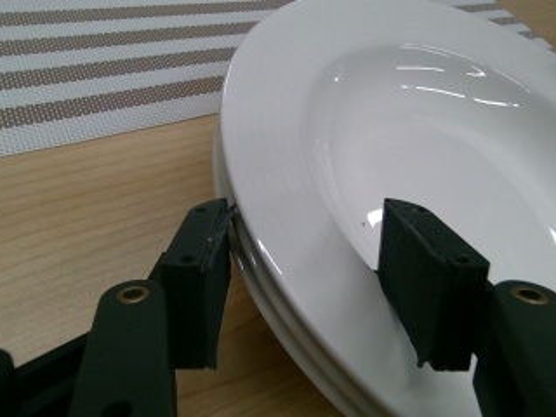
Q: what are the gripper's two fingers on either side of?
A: they're on either side of the rim of the top white dish.
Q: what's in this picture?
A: a black two-fingered gripper is reaching over the rim of a stack of shiny white plates on a light wood table, with a striped mat behind them.
Q: Distance of the top plate near x=442, y=131 from the lens? Tell me briefly.
A: Somewhere near 185 mm.
Q: Would the spot at pixel x=421, y=61 be farther from the viewpoint than the spot at pixel x=108, y=218? Answer yes or no.
A: Yes
Q: Depth of the spot at pixel x=256, y=56 minus depth of the spot at pixel x=332, y=324? Tell me briefly.
A: 45 mm.
